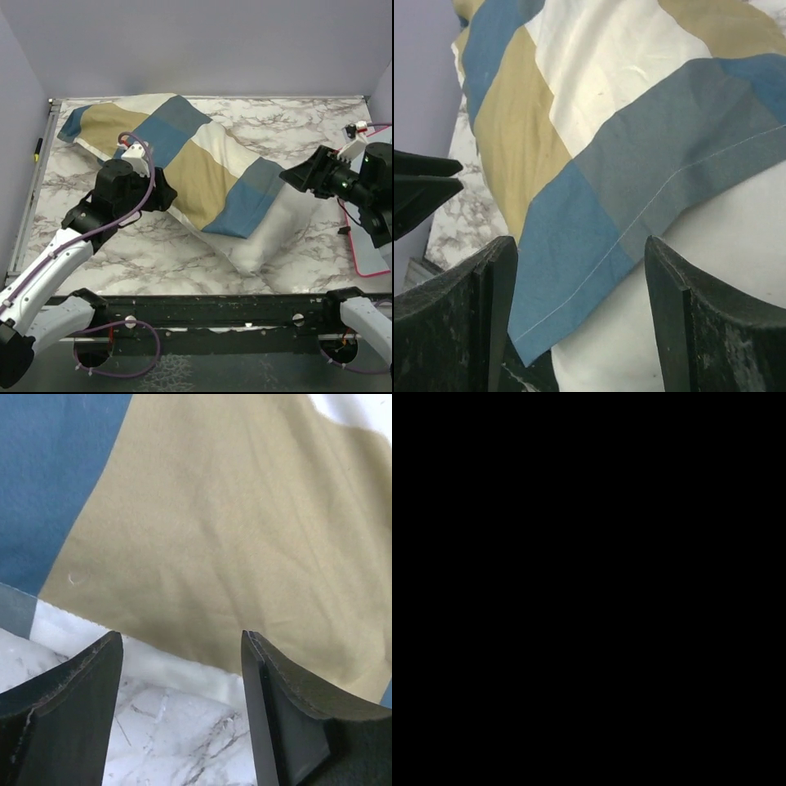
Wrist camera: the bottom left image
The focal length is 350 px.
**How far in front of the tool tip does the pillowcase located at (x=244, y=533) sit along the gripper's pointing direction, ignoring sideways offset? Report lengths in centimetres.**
5.8

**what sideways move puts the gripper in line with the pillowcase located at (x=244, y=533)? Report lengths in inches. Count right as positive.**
+1.2

